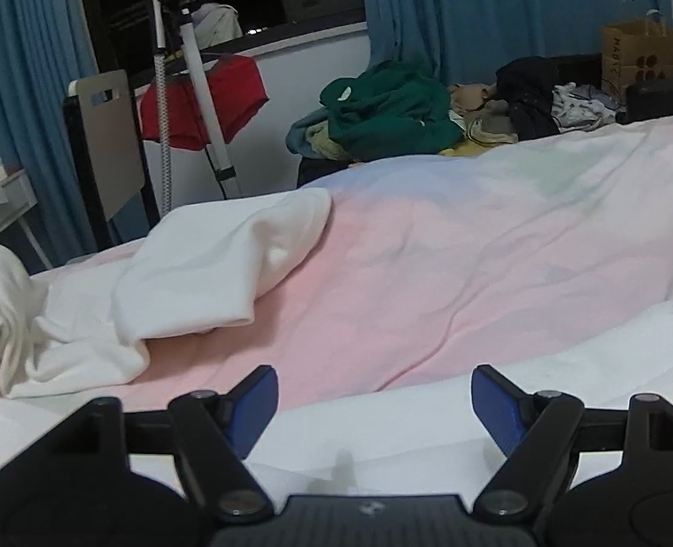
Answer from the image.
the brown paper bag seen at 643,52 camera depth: 1.170 meters
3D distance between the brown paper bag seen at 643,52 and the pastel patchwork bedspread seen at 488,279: 1.468 meters
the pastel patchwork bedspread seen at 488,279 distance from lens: 0.359 meters
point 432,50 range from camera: 1.438 meters
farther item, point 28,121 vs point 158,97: point 28,121
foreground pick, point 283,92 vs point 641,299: point 641,299
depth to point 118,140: 1.064 meters
